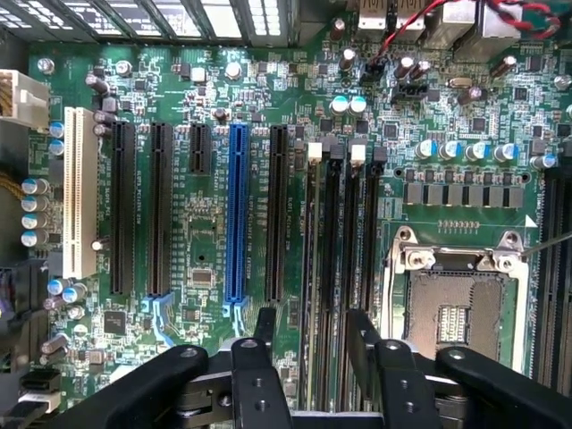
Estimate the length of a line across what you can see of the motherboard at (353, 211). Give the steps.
Real span ≈ 26.7 cm
Edge pixels: (40, 210), (542, 213)
Span in the image = √((542 − 40)² + (213 − 210)²) = 502 px
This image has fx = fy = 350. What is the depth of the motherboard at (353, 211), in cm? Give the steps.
Depth = focal length × real span / span in the image = 350 × 26.7 / 502 = 18.6 cm
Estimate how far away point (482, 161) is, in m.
0.183
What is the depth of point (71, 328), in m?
0.192
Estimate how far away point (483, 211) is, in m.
0.184
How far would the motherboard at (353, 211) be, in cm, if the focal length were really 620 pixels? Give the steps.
Depth = focal length × real span / span in the image = 620 × 26.7 / 502 = 33.0 cm
